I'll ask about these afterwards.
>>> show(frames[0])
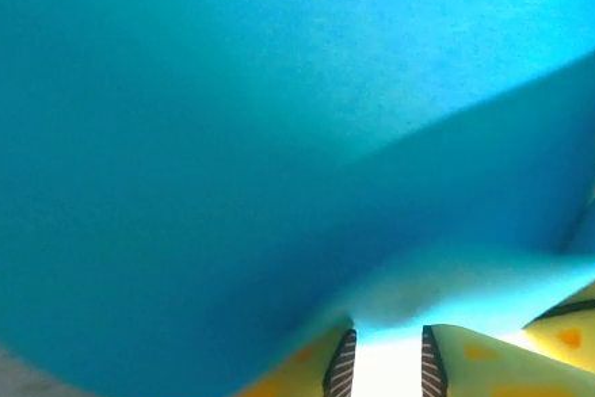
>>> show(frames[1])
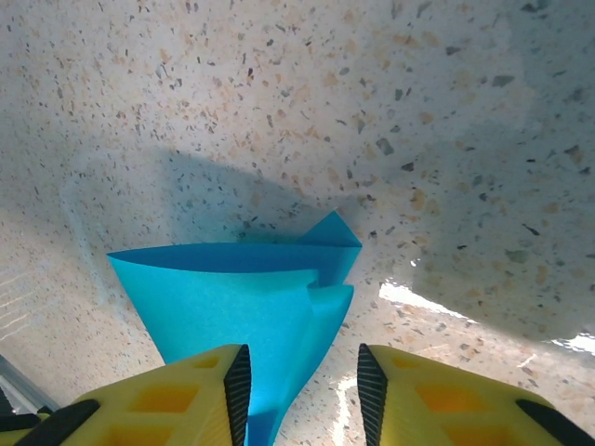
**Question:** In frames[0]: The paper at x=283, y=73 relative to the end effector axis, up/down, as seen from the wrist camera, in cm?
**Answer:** Up by 5.4 cm

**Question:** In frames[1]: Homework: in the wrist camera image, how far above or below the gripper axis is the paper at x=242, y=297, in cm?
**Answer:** Up by 0.4 cm

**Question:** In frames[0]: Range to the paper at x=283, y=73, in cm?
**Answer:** 6.0 cm

